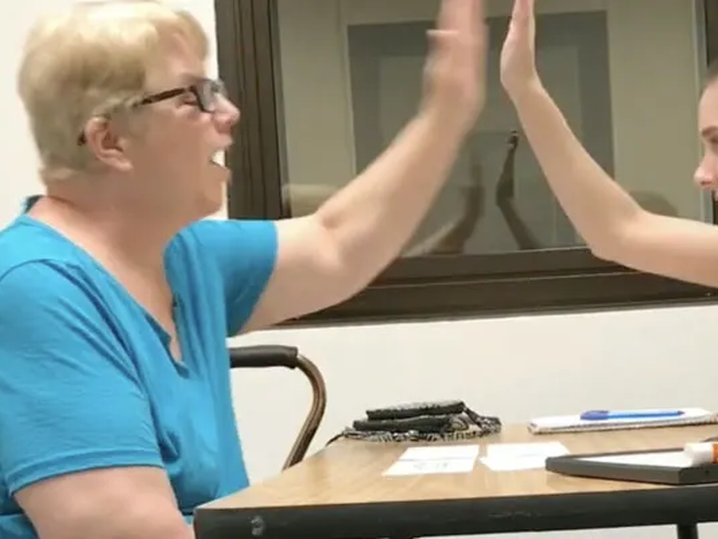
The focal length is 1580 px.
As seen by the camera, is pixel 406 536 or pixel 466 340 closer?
pixel 406 536

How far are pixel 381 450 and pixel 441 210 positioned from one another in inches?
47.5

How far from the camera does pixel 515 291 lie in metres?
2.77

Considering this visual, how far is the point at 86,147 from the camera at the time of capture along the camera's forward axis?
4.73 feet

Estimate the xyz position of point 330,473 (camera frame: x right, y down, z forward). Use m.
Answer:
(-0.02, 0.18, 1.37)

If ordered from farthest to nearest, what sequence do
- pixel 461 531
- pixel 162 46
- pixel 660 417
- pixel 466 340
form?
pixel 466 340, pixel 660 417, pixel 162 46, pixel 461 531

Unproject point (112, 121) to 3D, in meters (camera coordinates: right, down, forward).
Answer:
(-0.23, -0.14, 1.44)

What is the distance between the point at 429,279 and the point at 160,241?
1296 mm

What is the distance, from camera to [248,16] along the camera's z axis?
8.99 ft

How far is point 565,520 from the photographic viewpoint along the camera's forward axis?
1.10 m

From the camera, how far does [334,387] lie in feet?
8.89

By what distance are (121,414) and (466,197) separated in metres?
1.64

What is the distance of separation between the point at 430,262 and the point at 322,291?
980 mm

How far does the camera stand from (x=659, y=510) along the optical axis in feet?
3.62

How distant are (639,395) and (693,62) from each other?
0.60 m

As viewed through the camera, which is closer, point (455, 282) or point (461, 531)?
point (461, 531)

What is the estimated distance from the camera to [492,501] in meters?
1.10

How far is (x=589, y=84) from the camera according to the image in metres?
2.83

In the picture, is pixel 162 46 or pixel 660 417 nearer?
pixel 162 46

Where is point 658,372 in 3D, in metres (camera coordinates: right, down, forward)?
(0.51, 0.17, 2.68)

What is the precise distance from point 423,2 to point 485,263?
48 centimetres

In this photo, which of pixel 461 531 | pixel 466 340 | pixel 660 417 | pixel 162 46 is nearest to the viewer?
pixel 461 531

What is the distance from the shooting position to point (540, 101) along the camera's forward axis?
6.63ft
